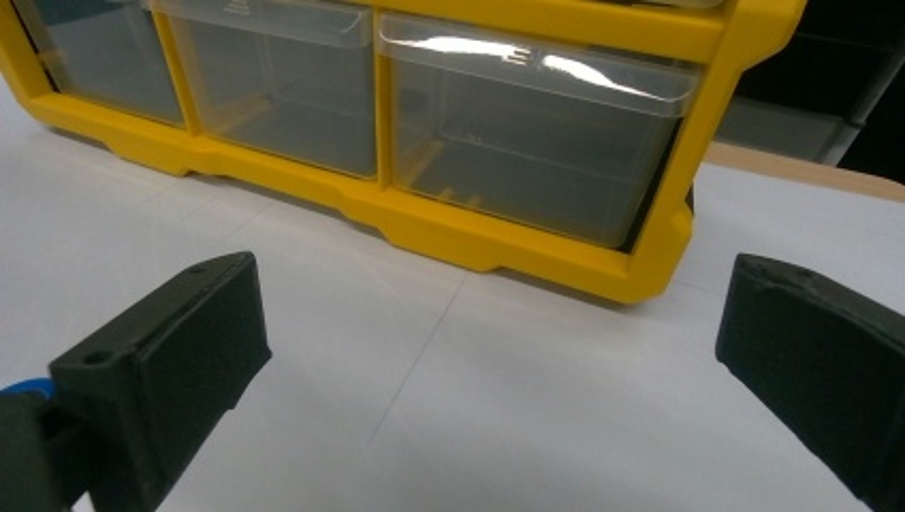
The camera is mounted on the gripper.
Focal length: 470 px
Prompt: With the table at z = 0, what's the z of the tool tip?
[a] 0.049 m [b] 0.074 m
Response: b

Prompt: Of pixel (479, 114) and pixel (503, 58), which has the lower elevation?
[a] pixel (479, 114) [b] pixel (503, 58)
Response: a

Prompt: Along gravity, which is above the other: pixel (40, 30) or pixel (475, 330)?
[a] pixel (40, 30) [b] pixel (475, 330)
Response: a

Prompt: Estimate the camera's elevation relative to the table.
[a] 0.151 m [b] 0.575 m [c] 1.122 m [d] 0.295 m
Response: a

